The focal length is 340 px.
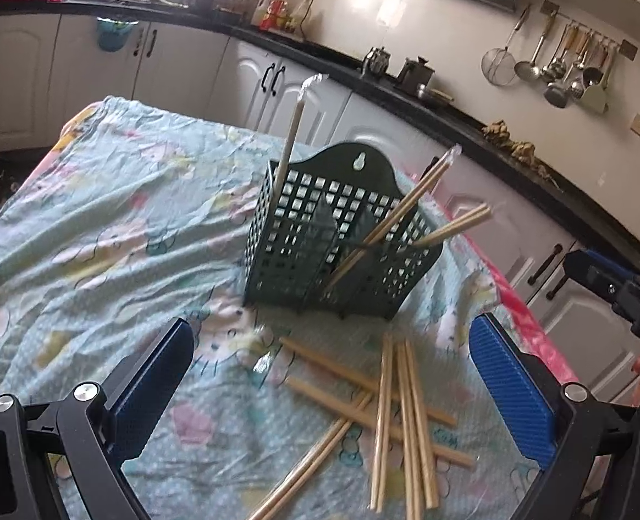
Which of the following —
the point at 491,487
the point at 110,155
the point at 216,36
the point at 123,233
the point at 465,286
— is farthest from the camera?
the point at 216,36

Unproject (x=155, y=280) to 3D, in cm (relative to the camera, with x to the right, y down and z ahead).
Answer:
(-15.5, 2.1, 29.6)

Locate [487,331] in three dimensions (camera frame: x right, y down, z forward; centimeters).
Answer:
(5.5, 2.4, 10.1)

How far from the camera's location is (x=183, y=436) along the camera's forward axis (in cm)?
19.9

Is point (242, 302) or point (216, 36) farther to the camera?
point (216, 36)

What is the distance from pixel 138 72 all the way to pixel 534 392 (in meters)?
1.60

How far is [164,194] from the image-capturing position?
39.7cm

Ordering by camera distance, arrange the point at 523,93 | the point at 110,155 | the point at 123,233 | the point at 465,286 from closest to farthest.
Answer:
1. the point at 123,233
2. the point at 110,155
3. the point at 465,286
4. the point at 523,93

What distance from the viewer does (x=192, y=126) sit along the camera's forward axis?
0.59 meters

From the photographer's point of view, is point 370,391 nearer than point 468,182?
Yes

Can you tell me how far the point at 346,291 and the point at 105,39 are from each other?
1334 millimetres

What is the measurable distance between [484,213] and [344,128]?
0.84m

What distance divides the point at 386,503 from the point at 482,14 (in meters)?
1.61

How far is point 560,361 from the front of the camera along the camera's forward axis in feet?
1.45

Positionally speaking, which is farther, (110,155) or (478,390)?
(110,155)

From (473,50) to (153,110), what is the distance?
4.149 ft

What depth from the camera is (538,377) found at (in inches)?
3.00

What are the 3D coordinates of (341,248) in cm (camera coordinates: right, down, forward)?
(1.9, -1.0, 30.0)

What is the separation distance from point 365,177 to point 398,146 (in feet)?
2.09

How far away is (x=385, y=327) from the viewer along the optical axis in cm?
36.9

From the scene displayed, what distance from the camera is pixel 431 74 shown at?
122.1 cm

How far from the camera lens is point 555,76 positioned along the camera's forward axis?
918mm

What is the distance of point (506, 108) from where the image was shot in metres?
1.10
